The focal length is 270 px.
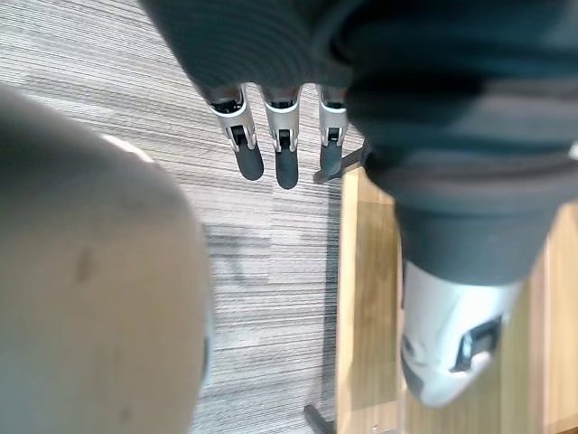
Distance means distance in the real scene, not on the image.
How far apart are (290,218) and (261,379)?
344 mm

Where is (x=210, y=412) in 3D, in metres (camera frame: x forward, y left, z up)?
(0.523, 0.166, -0.361)

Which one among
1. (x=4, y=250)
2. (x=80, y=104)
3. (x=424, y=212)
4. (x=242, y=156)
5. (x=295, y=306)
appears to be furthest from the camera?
(x=295, y=306)

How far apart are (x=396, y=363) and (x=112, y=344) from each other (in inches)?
23.28

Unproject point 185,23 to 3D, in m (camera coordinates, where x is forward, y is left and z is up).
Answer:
(0.064, 0.026, 0.047)

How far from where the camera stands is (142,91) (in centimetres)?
50.0

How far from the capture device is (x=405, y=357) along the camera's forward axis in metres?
0.087

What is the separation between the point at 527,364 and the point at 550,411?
0.039 metres

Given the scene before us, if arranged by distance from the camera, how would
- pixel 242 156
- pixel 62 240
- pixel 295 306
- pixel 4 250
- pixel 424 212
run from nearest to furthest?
1. pixel 424 212
2. pixel 4 250
3. pixel 62 240
4. pixel 242 156
5. pixel 295 306

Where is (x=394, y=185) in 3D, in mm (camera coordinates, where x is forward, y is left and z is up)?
(62, -22, 9)

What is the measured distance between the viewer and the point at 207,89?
9.4 cm

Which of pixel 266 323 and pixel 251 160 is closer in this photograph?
pixel 251 160

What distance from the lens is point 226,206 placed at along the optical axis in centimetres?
55.3

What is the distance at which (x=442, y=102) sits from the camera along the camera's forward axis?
0.048 metres

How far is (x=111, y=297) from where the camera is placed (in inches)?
5.35

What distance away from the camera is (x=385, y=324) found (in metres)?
0.574

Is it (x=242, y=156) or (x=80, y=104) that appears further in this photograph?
(x=80, y=104)

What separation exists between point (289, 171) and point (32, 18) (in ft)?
1.943

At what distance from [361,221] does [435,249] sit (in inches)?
20.15

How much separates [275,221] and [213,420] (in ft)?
1.337

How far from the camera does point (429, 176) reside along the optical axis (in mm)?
56

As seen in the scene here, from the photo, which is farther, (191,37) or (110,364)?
(110,364)

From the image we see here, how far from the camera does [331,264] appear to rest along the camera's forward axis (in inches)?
25.62
